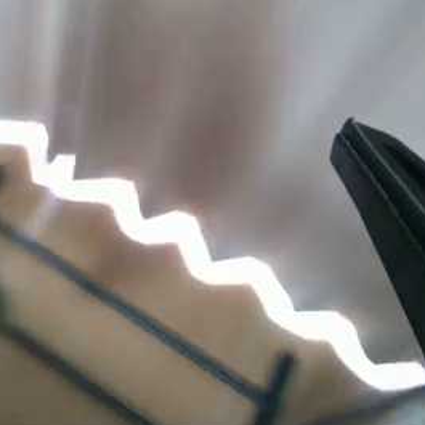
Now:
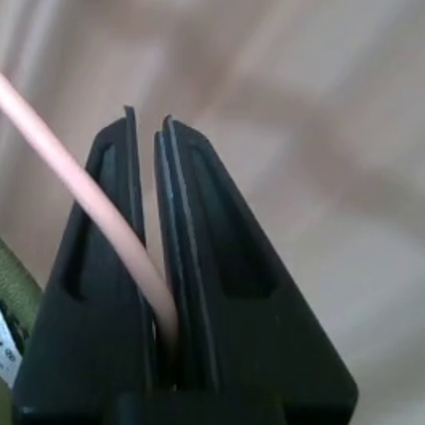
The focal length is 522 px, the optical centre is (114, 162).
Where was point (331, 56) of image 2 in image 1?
out of view
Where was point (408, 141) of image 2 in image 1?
out of view
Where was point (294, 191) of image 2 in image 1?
out of view
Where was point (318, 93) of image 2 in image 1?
out of view
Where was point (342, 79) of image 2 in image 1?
out of view
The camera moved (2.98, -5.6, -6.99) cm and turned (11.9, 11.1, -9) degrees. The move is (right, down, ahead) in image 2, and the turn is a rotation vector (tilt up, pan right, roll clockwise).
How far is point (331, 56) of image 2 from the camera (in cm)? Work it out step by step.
Match in image 1: out of view, so can't triangulate
Estimated depth ≈ 51.9 cm
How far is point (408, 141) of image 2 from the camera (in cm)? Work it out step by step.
Match in image 1: out of view, so can't triangulate
Estimated depth ≈ 52.7 cm
